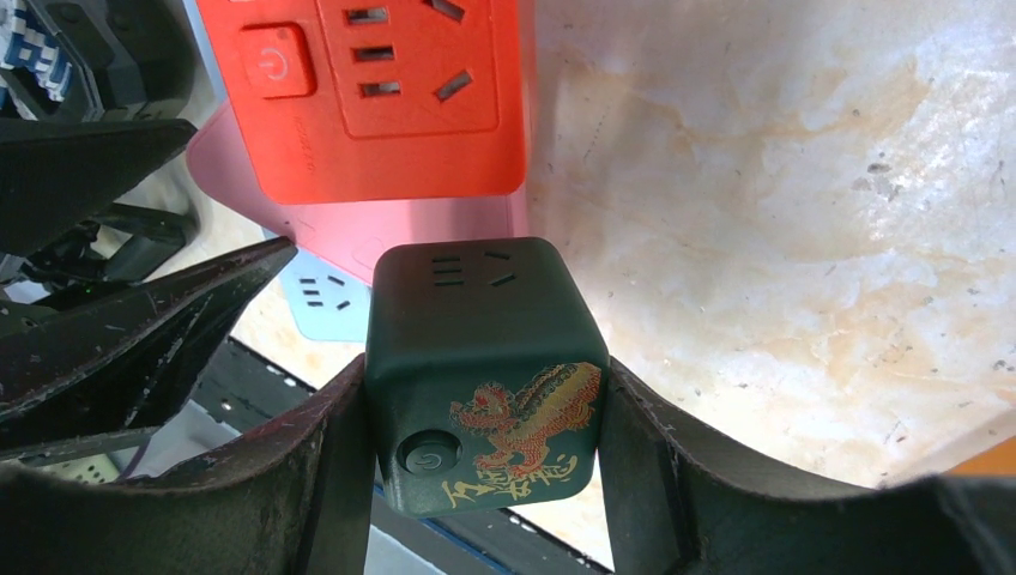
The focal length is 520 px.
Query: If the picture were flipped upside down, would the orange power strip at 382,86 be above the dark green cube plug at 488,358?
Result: no
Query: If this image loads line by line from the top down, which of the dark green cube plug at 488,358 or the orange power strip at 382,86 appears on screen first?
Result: the orange power strip
